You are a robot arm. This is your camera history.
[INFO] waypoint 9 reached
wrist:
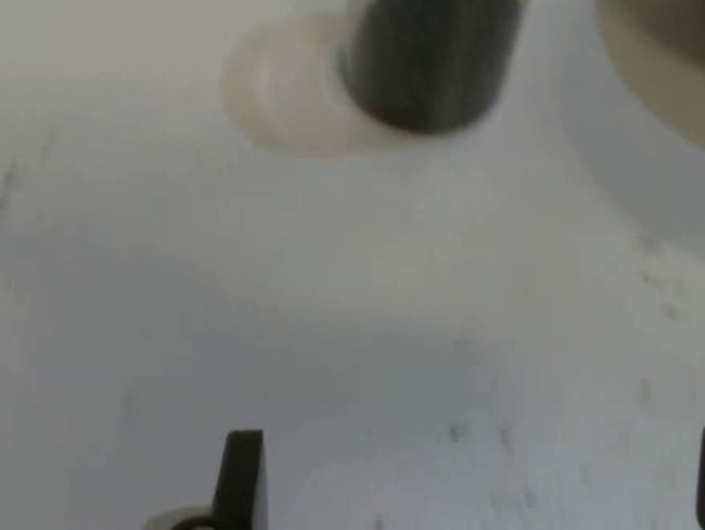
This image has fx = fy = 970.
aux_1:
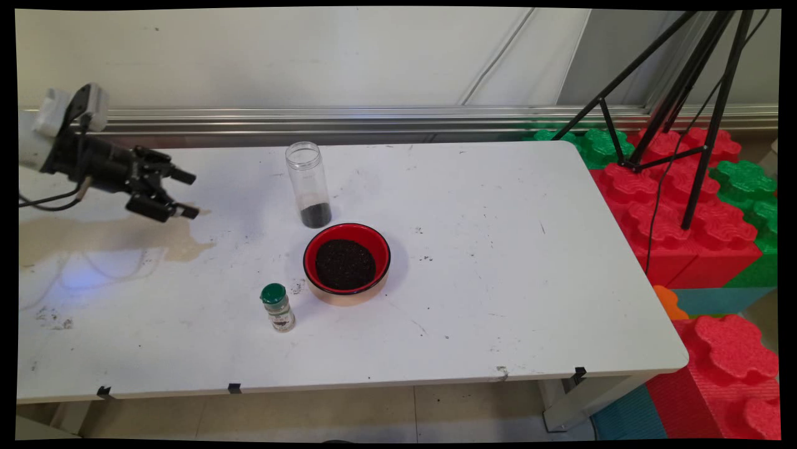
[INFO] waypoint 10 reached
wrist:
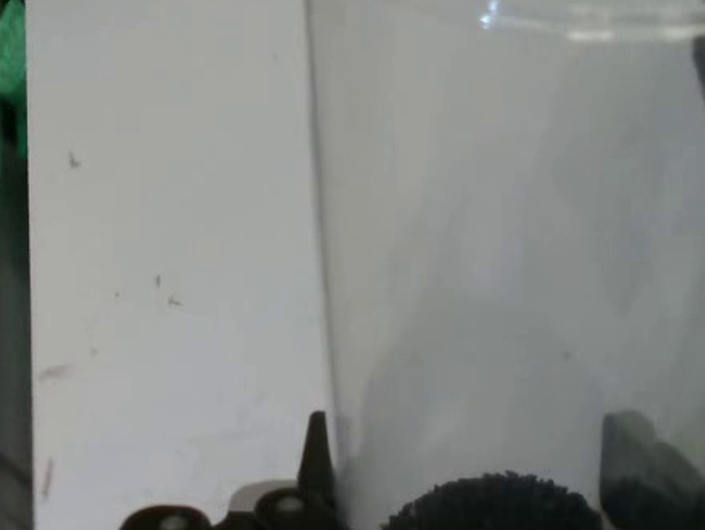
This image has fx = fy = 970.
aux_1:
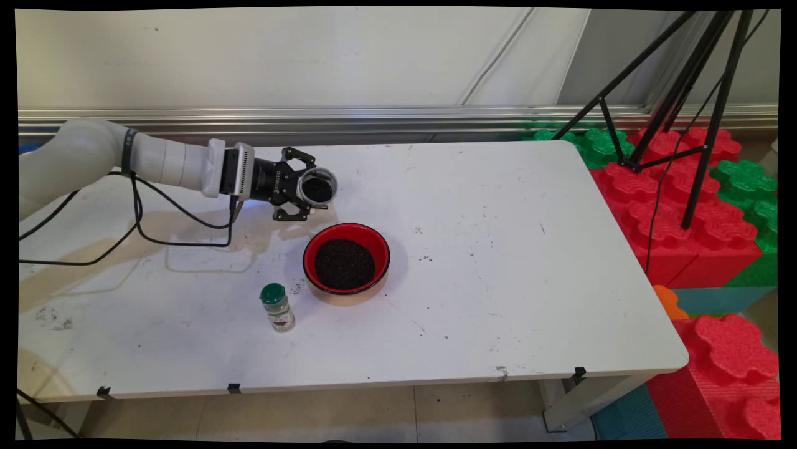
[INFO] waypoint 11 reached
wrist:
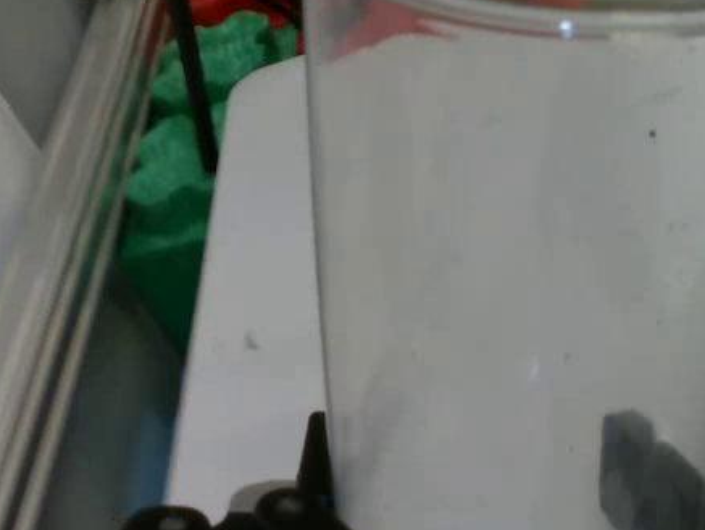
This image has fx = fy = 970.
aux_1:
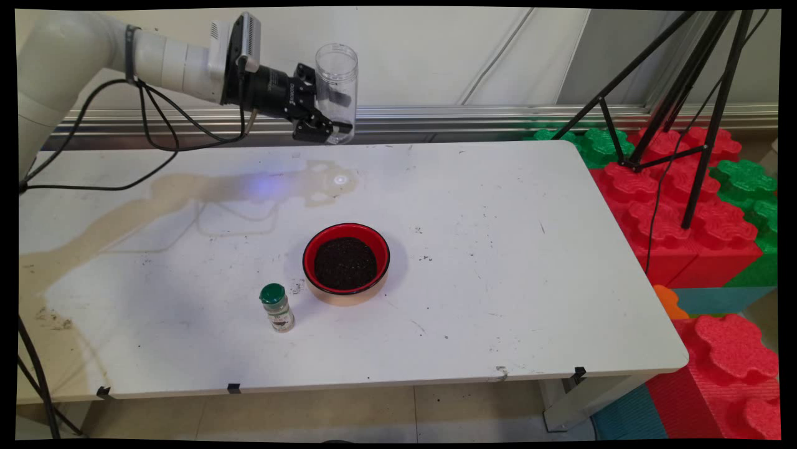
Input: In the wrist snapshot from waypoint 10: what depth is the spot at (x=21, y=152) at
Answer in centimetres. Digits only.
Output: 82
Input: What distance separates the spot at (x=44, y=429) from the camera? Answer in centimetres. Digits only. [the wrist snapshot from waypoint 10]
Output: 44
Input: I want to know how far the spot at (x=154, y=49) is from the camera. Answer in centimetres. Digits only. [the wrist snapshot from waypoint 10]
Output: 52
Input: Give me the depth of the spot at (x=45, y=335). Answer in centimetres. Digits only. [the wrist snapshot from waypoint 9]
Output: 34
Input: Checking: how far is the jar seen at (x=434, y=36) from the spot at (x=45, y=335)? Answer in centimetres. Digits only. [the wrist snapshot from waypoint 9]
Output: 17
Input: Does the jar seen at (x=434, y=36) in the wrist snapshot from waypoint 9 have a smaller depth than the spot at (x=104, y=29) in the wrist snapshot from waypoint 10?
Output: yes
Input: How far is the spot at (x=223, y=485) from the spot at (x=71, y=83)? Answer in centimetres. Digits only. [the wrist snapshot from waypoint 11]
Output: 54
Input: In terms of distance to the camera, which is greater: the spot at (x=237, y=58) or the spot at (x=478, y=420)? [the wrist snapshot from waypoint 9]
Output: spot at (x=237, y=58)
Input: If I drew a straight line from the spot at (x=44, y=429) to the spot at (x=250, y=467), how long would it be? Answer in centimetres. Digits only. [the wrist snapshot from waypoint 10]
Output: 14
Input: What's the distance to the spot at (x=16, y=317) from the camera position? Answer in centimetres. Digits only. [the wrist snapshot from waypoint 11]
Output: 68
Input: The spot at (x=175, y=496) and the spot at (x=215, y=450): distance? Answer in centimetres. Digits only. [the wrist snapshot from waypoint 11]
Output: 3
